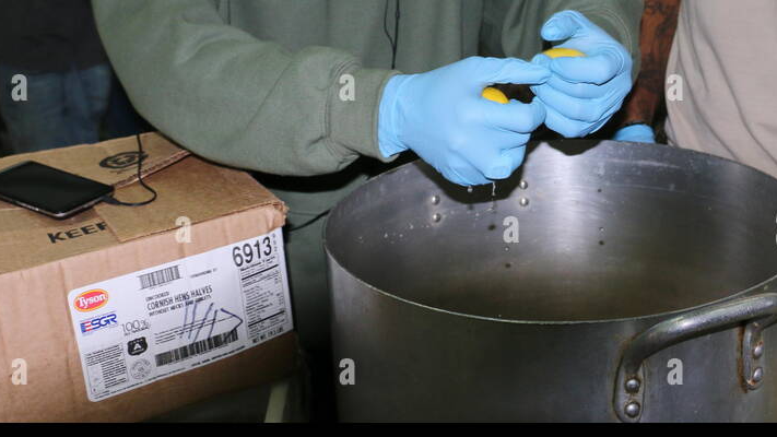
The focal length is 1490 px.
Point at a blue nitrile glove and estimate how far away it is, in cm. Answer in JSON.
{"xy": [461, 118], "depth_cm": 149.8}
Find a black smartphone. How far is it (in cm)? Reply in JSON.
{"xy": [44, 189], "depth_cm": 155.1}
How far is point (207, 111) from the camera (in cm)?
160.1
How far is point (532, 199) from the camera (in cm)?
166.2
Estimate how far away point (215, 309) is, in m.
1.520
